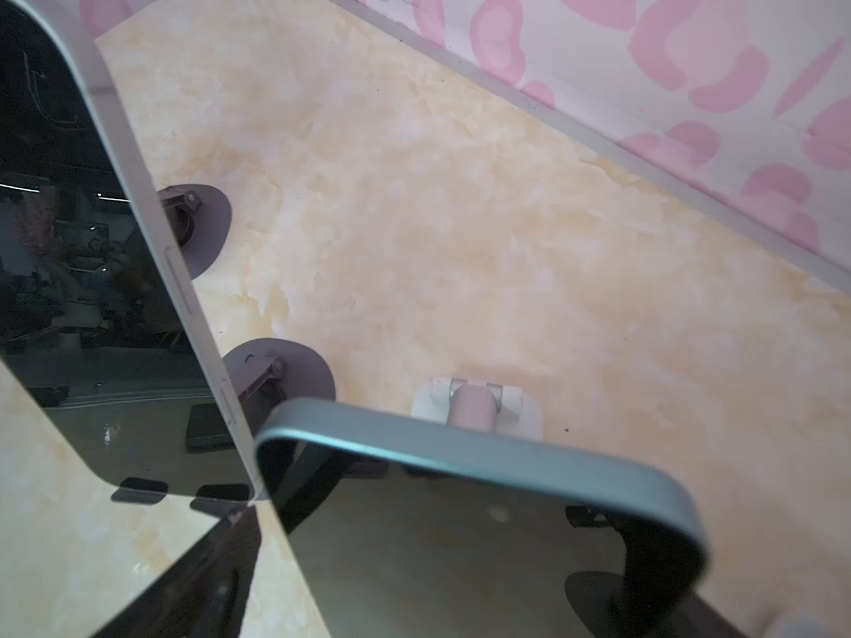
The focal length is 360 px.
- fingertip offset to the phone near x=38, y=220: Left: 87 mm, up: 70 mm, forward: 20 mm
